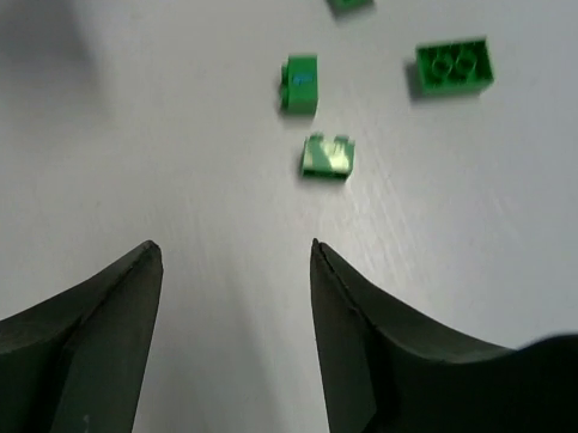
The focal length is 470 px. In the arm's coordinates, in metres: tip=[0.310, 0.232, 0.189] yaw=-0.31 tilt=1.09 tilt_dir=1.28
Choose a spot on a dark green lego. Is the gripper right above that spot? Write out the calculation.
Dark green lego: pixel (300, 68)
Going straight down, the gripper lands at: (255, 276)
Error right in the picture ≈ 0.030 m
Error up in the picture ≈ 0.135 m
Picture right, in the arm's axes = (cos(yaw), sin(yaw)) = (cos(-0.31), sin(-0.31)) = (0.952, -0.305)
Picture up, in the arm's axes = (-sin(yaw), cos(yaw)) = (0.305, 0.952)
Move = error right * picture right + error up * picture up = 0.030 * (0.952, -0.305) + 0.135 * (0.305, 0.952) = (0.070, 0.119) m
Goal = tip + move = (0.310, 0.232) + (0.070, 0.119) = (0.380, 0.351) m
Length of the move = sqrt(0.070^2 + 0.119^2) = 0.138 m
Lined up (within 0.02 m)? 0.138 >= 0.02, so no
